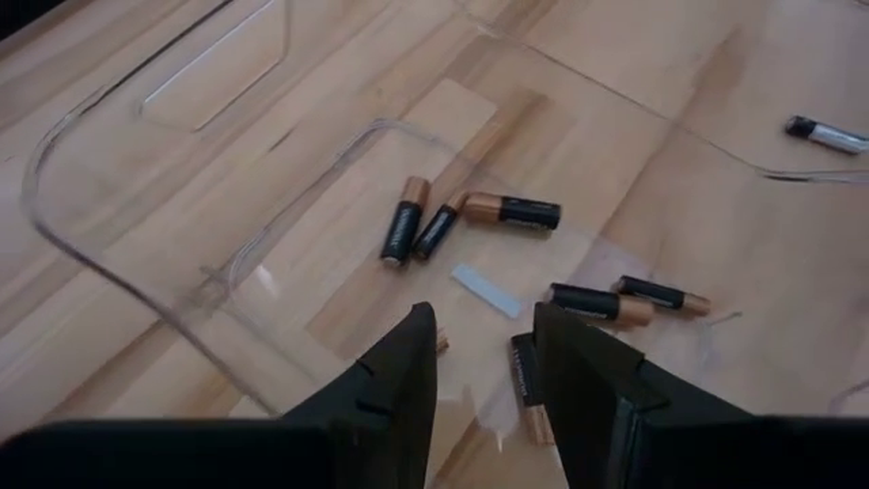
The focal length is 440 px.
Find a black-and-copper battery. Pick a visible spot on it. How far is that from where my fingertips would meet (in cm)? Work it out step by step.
Where the fingertips would meet: pixel (478, 325), depth ~ 11.0 cm
Black-and-copper battery: pixel (414, 196), depth ~ 23.4 cm
Ahead = object depth - fingertip depth = 23.4 - 11.0 = 12.4 cm
Right of the fingertips ~ -2.2 cm
Down from the fingertips ~ -4.7 cm
Distance = sqrt(ahead**2 + right**2 + down**2) = sqrt(12.4**2 + (-2.2)**2 + (-4.7)**2) = 13.4 cm
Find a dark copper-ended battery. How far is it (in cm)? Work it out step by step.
Position in the image: (674, 299)
Edges: (617, 284), (710, 309)
Size in the image = sqrt((710 - 617)**2 + (309 - 284)**2) = 96 px
Physical size ~ 4.7 cm
Distance = focal length * physical size / size in the image = 440 * 4.7 / 96 = 21.5 cm
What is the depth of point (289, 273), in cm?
23.3
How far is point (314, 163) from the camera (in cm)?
25.9
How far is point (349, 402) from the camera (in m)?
0.061
